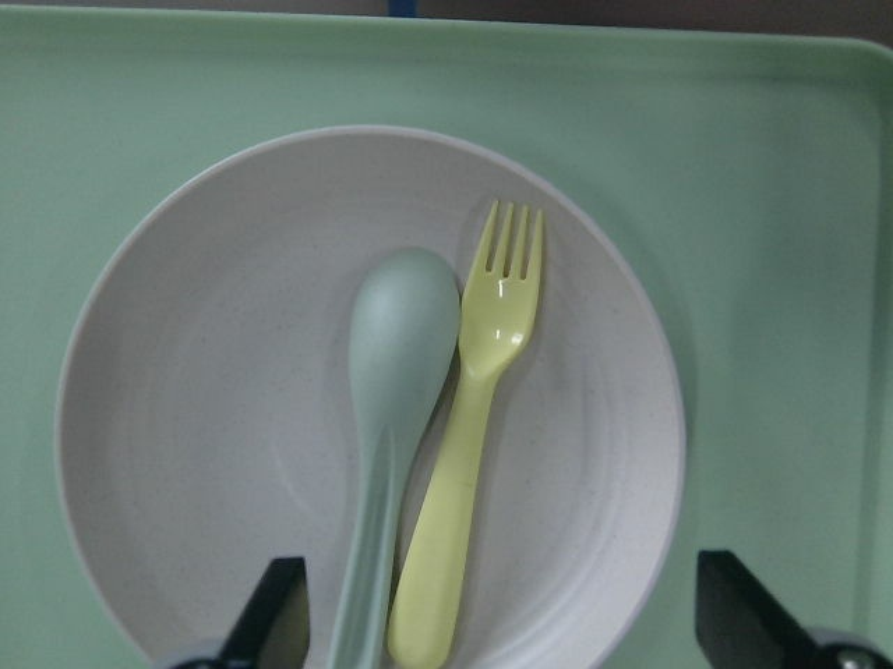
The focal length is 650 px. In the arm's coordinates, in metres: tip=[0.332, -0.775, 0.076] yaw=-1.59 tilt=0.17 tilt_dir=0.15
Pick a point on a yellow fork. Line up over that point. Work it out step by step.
Yellow fork: at (468, 459)
Spot straight below the gripper: (491, 511)
Gap right in the image ≈ -0.007 m
Gap up in the image ≈ 0.021 m
Image right, in the arm's axes = (cos(yaw), sin(yaw)) = (cos(-1.59), sin(-1.59)) = (-0.019, -1.000)
Image up, in the arm's axes = (-sin(yaw), cos(yaw)) = (1.000, -0.019)
Move = gap right * image right + gap up * image up = -0.007 * (-0.019, -1.000) + 0.021 * (1.000, -0.019) = (0.021, 0.007) m
New position = tip + move = (0.332, -0.775) + (0.021, 0.007) = (0.353, -0.768) m
Length of the move = sqrt(0.021^2 + 0.007^2) = 0.022 m
Already lined up (within 0.02 m)? 0.022 >= 0.02, so no
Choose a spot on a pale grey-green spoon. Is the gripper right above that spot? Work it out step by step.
Pale grey-green spoon: at (399, 364)
Spot straight below the gripper: (491, 511)
Gap right in the image ≈ -0.029 m
Gap up in the image ≈ 0.052 m
Image right, in the arm's axes = (cos(yaw), sin(yaw)) = (cos(-1.59), sin(-1.59)) = (-0.019, -1.000)
Image up, in the arm's axes = (-sin(yaw), cos(yaw)) = (1.000, -0.019)
Move = gap right * image right + gap up * image up = -0.029 * (-0.019, -1.000) + 0.052 * (1.000, -0.019) = (0.053, 0.028) m
New position = tip + move = (0.332, -0.775) + (0.053, 0.028) = (0.385, -0.747) m
Length of the move = sqrt(0.053^2 + 0.028^2) = 0.060 m
Lined up (within 0.02 m)? 0.060 >= 0.02, so no
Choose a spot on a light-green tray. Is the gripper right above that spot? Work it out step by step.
Light-green tray: at (780, 183)
Spot straight below the gripper: (491, 511)
Gap right in the image ≈ 0.103 m
Gap up in the image ≈ 0.114 m
Image right, in the arm's axes = (cos(yaw), sin(yaw)) = (cos(-1.59), sin(-1.59)) = (-0.019, -1.000)
Image up, in the arm's axes = (-sin(yaw), cos(yaw)) = (1.000, -0.019)
Move = gap right * image right + gap up * image up = 0.103 * (-0.019, -1.000) + 0.114 * (1.000, -0.019) = (0.112, -0.105) m
New position = tip + move = (0.332, -0.775) + (0.112, -0.105) = (0.444, -0.880) m
Length of the move = sqrt(0.112^2 + (-0.105)^2) = 0.154 m
Lined up (within 0.02 m)? 0.154 >= 0.02, so no
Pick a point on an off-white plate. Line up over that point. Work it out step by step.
Off-white plate: at (182, 417)
Spot straight below the gripper: (491, 511)
Gap right in the image ≈ -0.109 m
Gap up in the image ≈ 0.035 m
Image right, in the arm's axes = (cos(yaw), sin(yaw)) = (cos(-1.59), sin(-1.59)) = (-0.019, -1.000)
Image up, in the arm's axes = (-sin(yaw), cos(yaw)) = (1.000, -0.019)
Move = gap right * image right + gap up * image up = -0.109 * (-0.019, -1.000) + 0.035 * (1.000, -0.019) = (0.037, 0.108) m
New position = tip + move = (0.332, -0.775) + (0.037, 0.108) = (0.369, -0.667) m
Length of the move = sqrt(0.037^2 + 0.108^2) = 0.114 m
Already lined up (within 0.02 m)? 0.114 >= 0.02, so no
